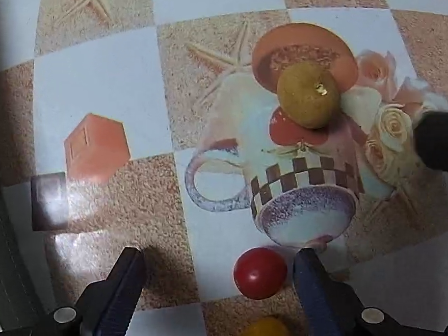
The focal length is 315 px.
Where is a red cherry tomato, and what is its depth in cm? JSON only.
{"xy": [259, 273], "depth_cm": 11.1}
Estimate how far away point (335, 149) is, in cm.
13.3
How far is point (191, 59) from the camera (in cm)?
13.7
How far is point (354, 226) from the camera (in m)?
0.13
